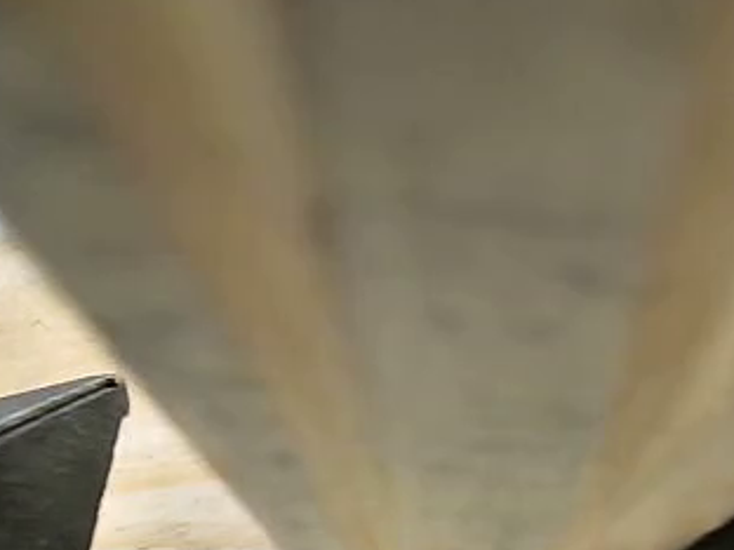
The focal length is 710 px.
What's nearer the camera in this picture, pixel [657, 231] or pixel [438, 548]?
Pixel [657, 231]
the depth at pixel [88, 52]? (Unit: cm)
3.8 centimetres
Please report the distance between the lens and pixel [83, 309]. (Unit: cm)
4.9 centimetres
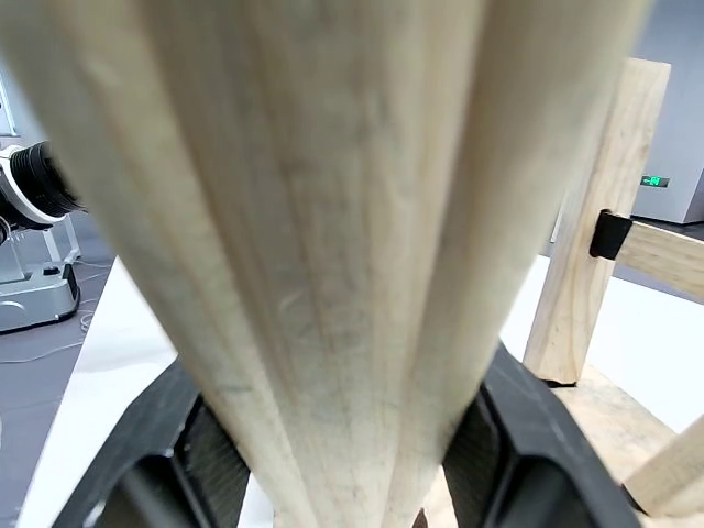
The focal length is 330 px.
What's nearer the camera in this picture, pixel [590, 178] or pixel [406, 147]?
Pixel [406, 147]
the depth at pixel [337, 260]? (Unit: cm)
3.9 centimetres
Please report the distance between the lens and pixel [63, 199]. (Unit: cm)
28.0 centimetres
